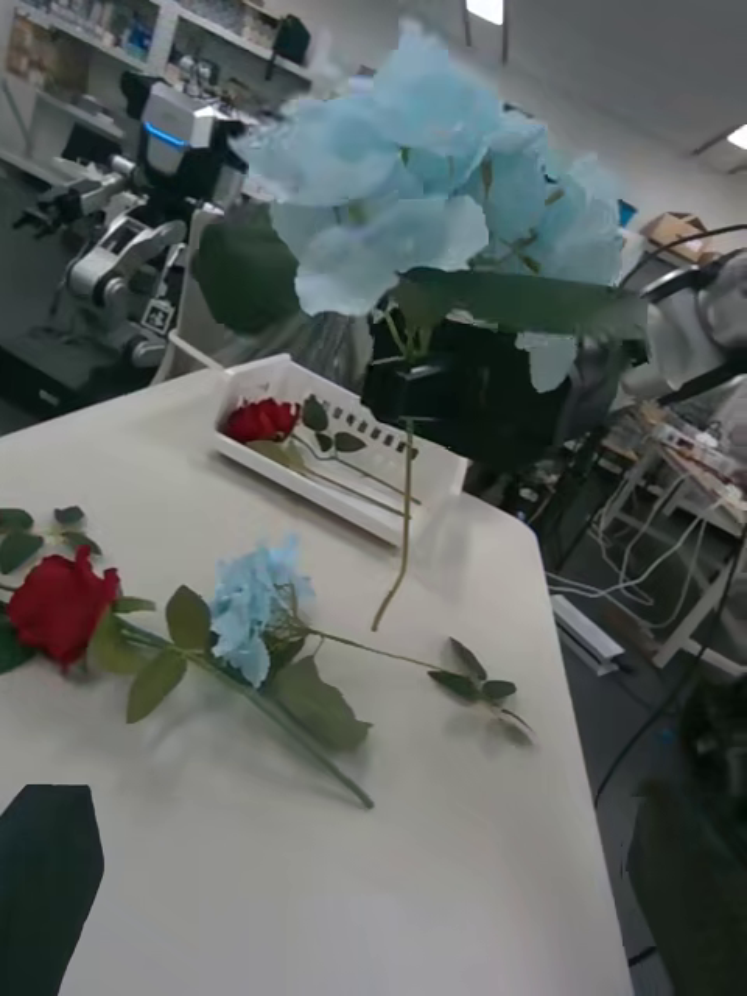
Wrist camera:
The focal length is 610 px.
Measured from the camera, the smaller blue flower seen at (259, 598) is 50.7 cm away.
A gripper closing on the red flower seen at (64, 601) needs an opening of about 5.7 cm.
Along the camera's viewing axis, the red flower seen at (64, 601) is 42.5 cm out.
